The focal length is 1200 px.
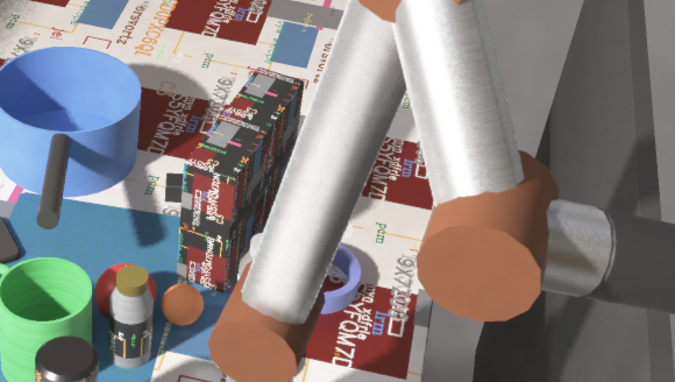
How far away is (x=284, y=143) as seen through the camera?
132.8 centimetres

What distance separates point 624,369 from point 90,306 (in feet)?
1.61

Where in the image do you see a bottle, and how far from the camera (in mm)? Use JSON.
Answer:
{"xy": [130, 318], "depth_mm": 1136}

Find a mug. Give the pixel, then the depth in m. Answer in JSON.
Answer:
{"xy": [38, 301], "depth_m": 1.176}

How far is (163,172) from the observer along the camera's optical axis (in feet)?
4.66

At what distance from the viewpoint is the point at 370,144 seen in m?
0.84

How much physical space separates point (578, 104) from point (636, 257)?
928 millimetres

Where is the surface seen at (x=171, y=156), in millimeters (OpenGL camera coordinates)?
(-201, 42, -1445)

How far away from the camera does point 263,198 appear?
131.6 cm

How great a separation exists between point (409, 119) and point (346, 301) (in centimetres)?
36.7

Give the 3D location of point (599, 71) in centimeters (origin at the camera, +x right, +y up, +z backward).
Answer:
(33.5, 15.3, -154.6)

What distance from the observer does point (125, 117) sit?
4.387ft

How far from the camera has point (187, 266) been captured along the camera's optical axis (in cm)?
127.3

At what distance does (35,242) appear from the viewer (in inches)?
51.14

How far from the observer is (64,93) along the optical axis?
4.804 feet

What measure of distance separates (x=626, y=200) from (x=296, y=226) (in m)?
0.45

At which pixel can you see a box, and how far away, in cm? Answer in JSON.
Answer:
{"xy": [236, 177], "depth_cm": 118.2}
